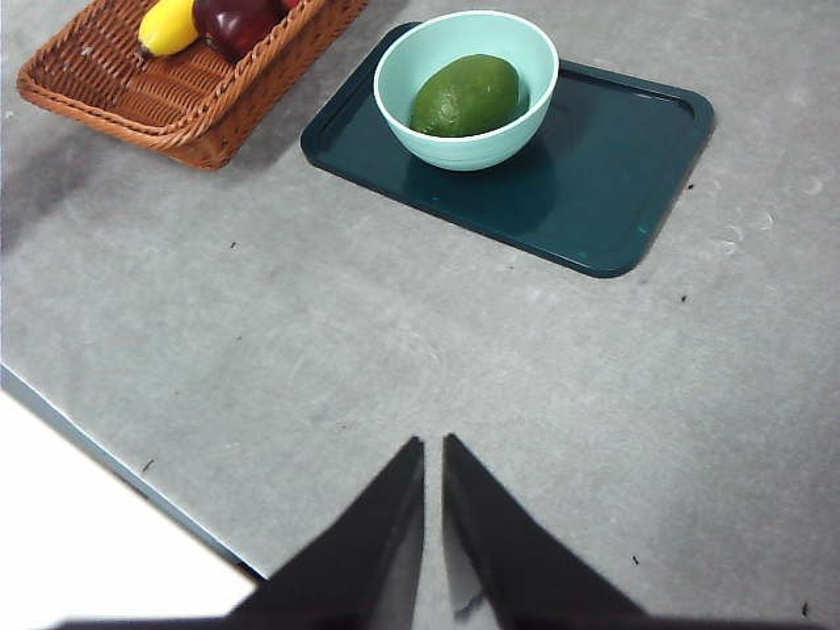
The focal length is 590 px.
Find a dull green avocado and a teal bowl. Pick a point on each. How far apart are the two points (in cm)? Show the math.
Dull green avocado: pixel (465, 93), depth ≈ 38.4 cm
Teal bowl: pixel (525, 53), depth ≈ 40.7 cm
Difference in the image plane ≈ 5.6 cm
Depth difference = 40.7 - 38.4 = 2.3 cm
Straight-line distance = √(difference in the image plane² + depth difference²) = √(5.6² + 2.3²) = 6.1 cm
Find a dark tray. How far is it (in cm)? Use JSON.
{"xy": [617, 172], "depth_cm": 39.9}
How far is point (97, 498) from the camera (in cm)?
34.6
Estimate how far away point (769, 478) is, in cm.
29.7
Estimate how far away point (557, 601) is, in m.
0.068
